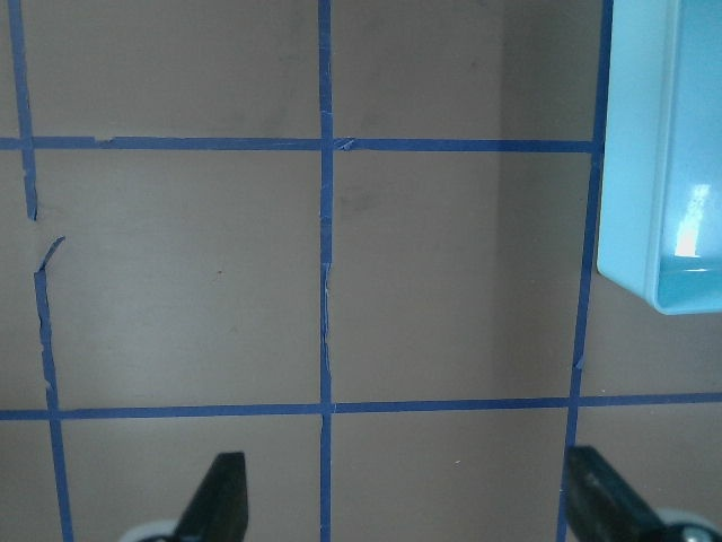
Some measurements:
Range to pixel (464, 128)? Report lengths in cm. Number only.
45.0
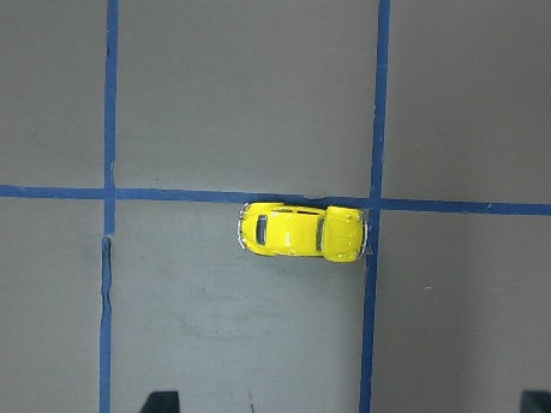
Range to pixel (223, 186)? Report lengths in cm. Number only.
50.6
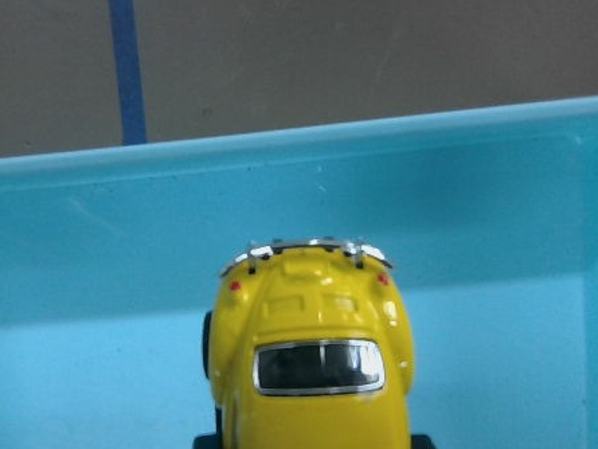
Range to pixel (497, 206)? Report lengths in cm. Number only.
26.7
